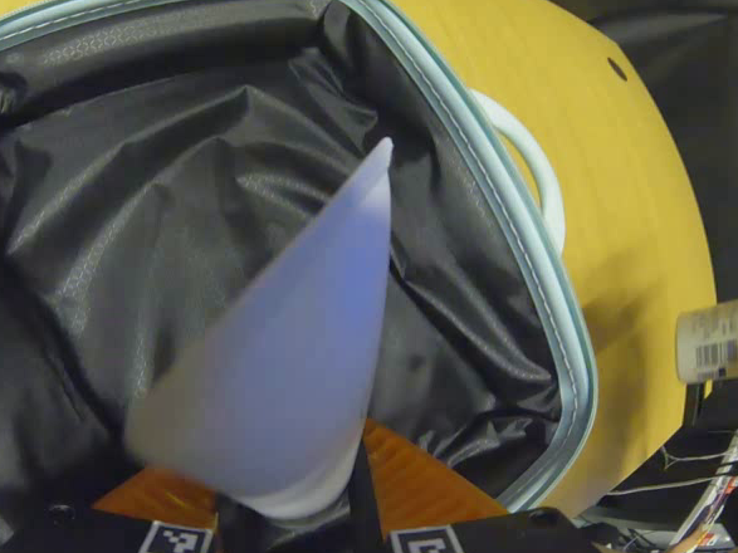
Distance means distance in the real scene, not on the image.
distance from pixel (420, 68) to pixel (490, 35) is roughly 243 mm
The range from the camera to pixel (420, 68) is 176 mm.
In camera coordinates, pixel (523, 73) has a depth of 334 mm.
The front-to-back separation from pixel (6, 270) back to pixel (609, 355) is 199 mm.
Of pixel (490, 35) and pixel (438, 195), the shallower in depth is pixel (438, 195).
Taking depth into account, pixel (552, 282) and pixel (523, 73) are 284 mm apart.
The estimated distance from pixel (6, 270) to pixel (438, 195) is 212 mm.
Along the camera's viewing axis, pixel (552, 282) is 182 mm out.
